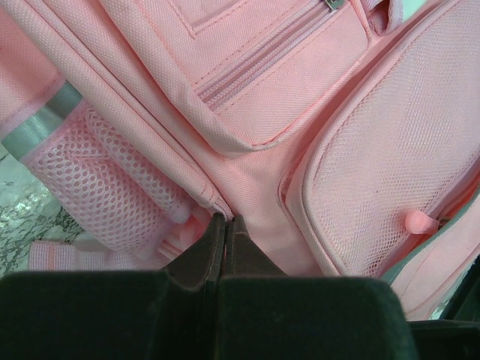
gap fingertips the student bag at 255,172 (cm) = 2.8
